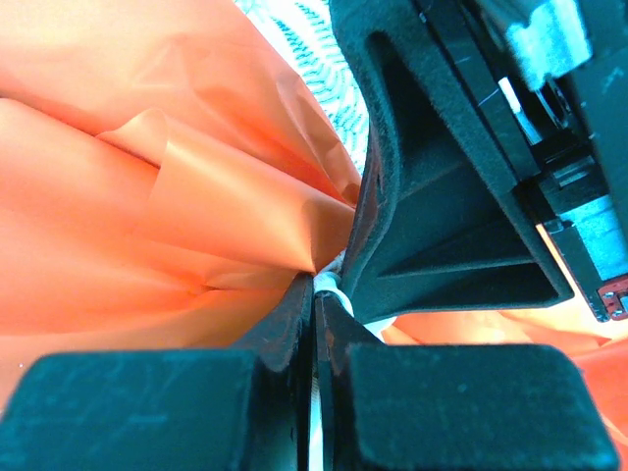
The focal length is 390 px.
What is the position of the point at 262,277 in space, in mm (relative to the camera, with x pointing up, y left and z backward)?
(-15, 17, -140)

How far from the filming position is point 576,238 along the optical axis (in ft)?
0.25

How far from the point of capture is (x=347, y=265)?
12.5 cm

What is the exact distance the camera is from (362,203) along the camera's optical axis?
0.12 meters

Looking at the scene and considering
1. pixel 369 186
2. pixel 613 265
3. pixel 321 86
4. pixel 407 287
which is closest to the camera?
pixel 613 265

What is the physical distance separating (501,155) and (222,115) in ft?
0.34

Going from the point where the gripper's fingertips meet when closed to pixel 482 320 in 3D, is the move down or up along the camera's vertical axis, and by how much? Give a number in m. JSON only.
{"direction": "down", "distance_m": 0.019}

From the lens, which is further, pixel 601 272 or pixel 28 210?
pixel 28 210

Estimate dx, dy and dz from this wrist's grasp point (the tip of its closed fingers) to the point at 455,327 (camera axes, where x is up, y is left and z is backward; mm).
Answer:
(-21, -63, -20)

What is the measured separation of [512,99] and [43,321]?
5.57 inches

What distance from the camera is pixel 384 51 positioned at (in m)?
0.06

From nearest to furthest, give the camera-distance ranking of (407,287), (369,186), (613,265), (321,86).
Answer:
1. (613,265)
2. (369,186)
3. (407,287)
4. (321,86)

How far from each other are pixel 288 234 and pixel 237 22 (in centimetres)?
8.6

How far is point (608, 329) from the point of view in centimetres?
18.8

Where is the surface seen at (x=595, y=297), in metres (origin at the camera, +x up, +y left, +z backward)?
(-0.015, -0.067, -0.090)

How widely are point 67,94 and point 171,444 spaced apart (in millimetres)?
143

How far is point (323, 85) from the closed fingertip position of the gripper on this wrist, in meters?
0.11

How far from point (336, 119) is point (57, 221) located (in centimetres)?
13.7

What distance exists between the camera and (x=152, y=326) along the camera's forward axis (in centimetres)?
13.3

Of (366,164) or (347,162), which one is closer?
(366,164)

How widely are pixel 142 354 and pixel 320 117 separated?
0.407 ft

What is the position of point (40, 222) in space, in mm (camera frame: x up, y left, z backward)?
(4, 86, -122)

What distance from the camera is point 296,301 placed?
0.374ft

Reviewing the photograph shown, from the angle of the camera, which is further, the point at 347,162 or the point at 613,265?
the point at 347,162

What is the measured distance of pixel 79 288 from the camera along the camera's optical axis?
4.93 inches

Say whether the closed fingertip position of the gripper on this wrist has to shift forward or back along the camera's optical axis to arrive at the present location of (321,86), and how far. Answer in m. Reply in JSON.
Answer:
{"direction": "forward", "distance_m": 0.054}

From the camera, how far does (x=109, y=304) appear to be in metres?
0.13
